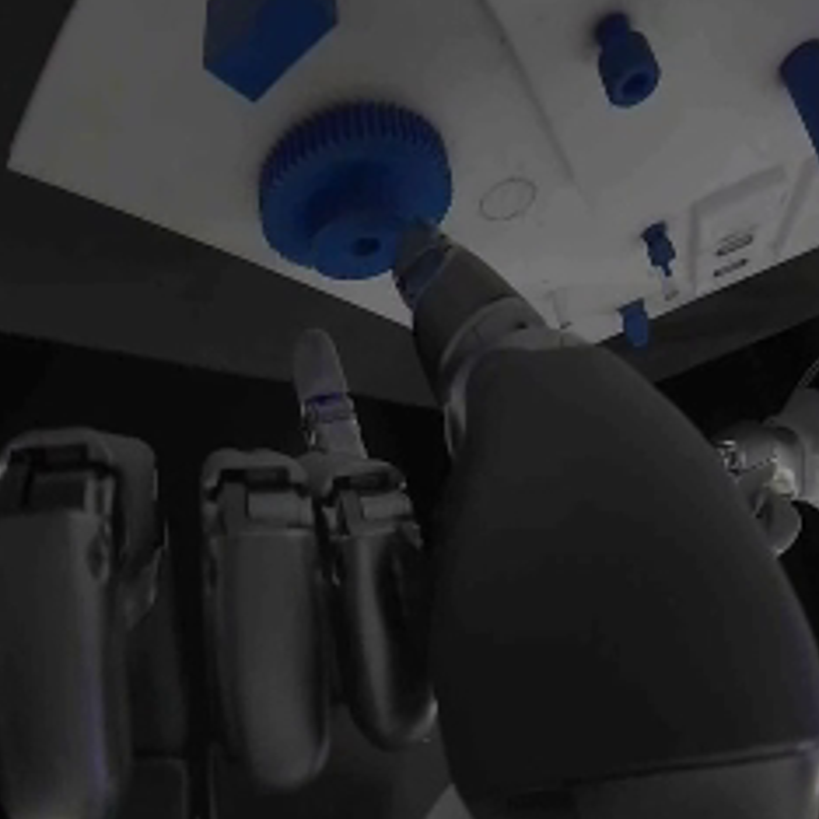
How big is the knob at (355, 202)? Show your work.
True size: about 4.5 cm
Opposite edges: (355, 103), (355, 278)
Size in the image = 278 - 103 = 175 px
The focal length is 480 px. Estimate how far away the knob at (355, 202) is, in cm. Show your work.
Distance from the camera = focal length * true size / size in the image = 480 * 4.5 / 175 = 12.3 cm
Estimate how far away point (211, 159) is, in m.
0.112
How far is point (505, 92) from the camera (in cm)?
12.1
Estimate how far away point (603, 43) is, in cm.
8.8
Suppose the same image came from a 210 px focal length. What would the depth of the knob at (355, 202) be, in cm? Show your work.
Distance from the camera = focal length * true size / size in the image = 210 * 4.5 / 175 = 5.4 cm
